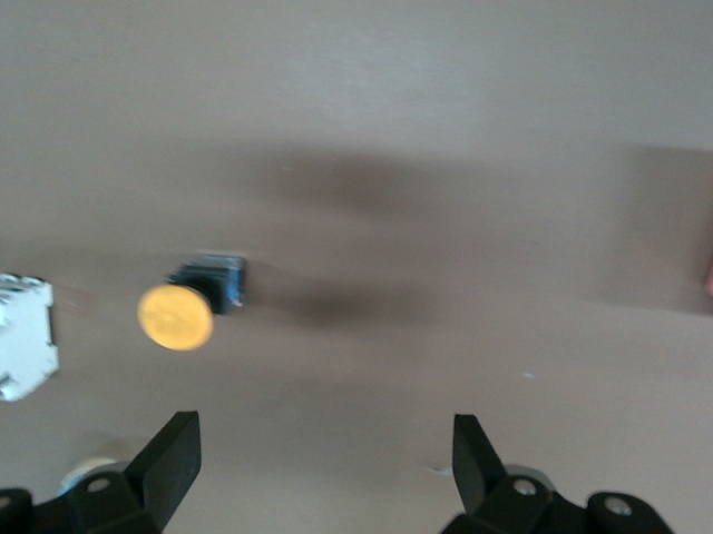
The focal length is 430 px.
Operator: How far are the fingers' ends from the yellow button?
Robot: 12.1 centimeters
